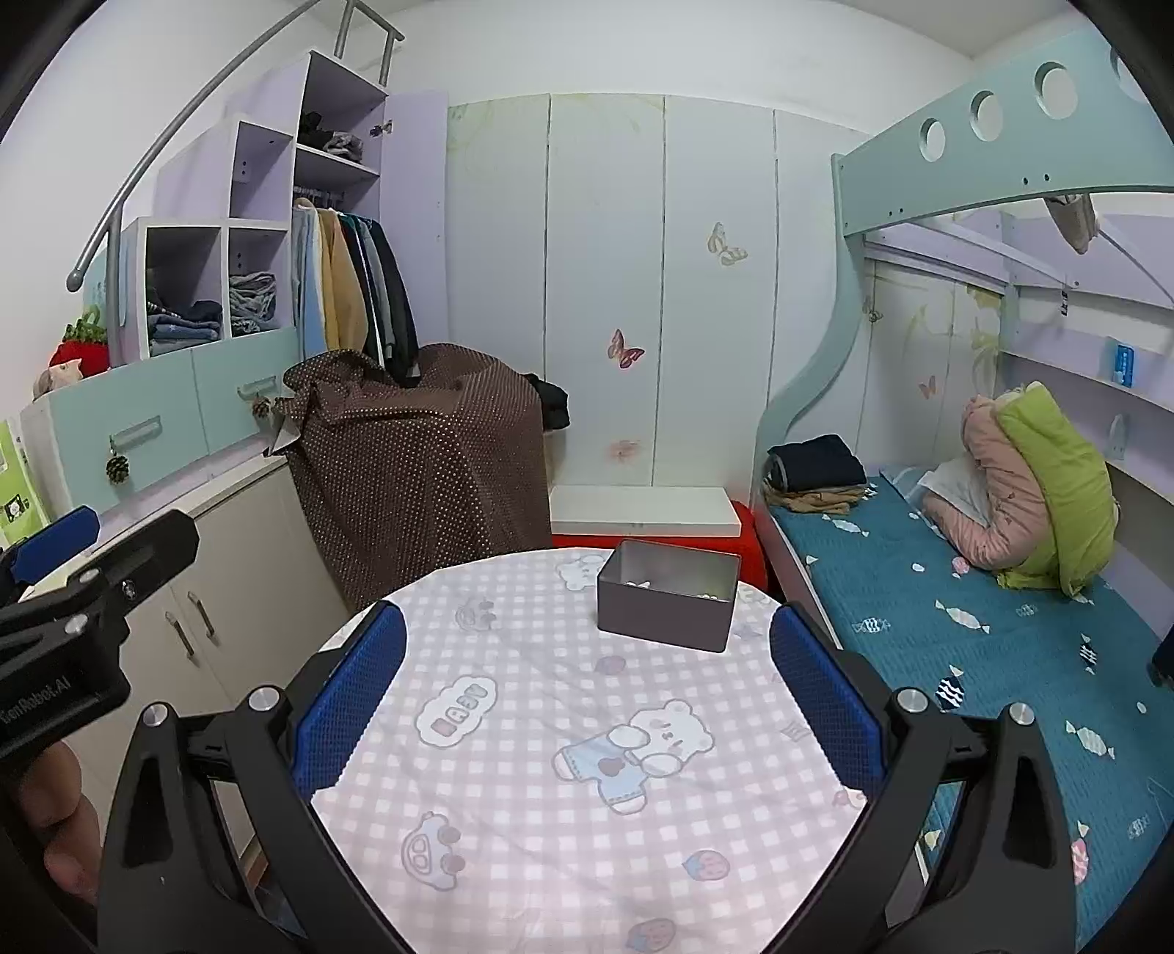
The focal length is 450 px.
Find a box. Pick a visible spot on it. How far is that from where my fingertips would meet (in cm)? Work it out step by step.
Where the fingertips would meet: pixel (590, 602), depth ≈ 12.9 cm
Box: pixel (670, 604), depth ≈ 43.5 cm
Ahead = object depth − fingertip depth = 43.5 − 12.9 = 30.6 cm
Right of the fingertips ≈ 8.3 cm
Down from the fingertips ≈ 9.0 cm
Straight-line distance = √(ahead² + right² + down²) = √(30.6² + 8.3² + 9.0²) = 33.0 cm
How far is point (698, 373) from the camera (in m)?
1.510
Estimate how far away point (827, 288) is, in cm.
133.7
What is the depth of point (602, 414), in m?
1.598
